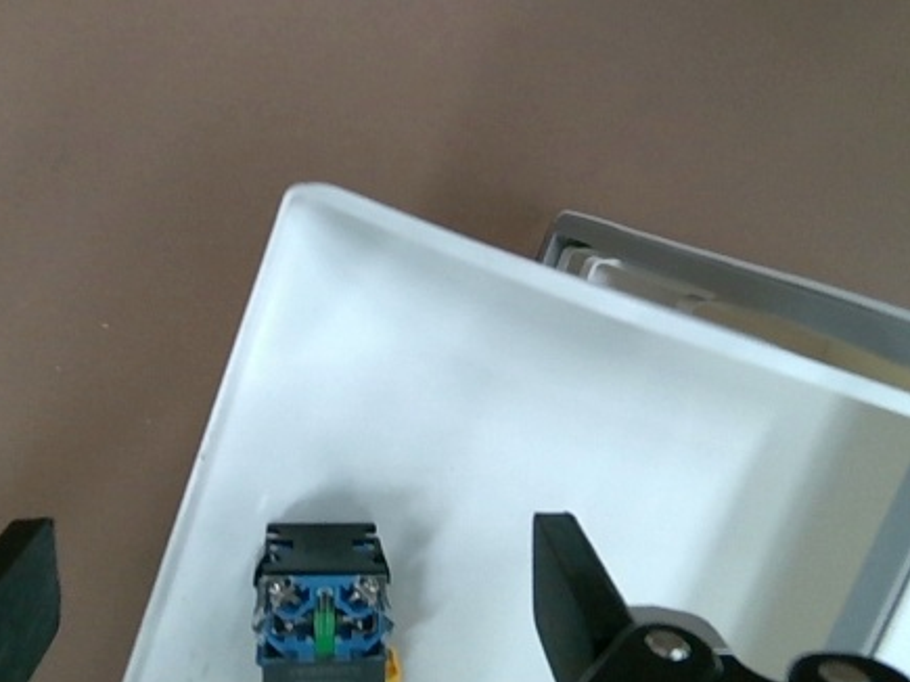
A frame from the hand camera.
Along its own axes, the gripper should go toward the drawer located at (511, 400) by 0.059 metres to the right and 0.003 metres up.
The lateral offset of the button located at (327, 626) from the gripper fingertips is 0.006 metres to the right.
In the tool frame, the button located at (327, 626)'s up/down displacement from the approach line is 0.048 metres down.
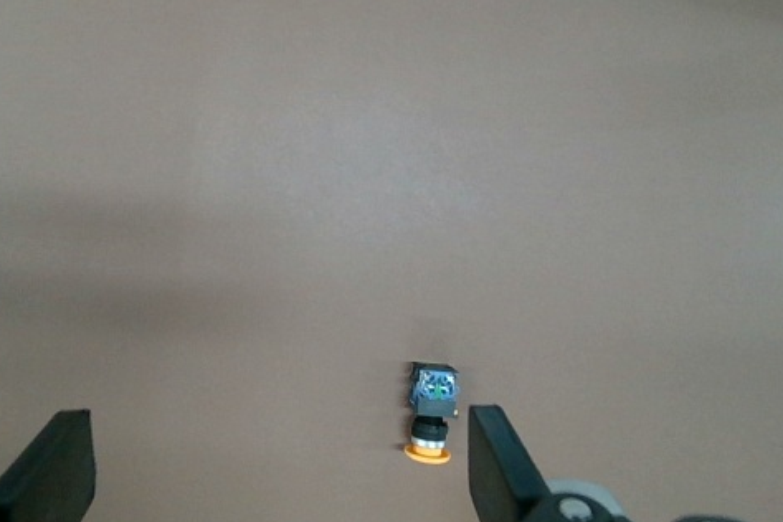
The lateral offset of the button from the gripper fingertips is 0.105 metres to the right.
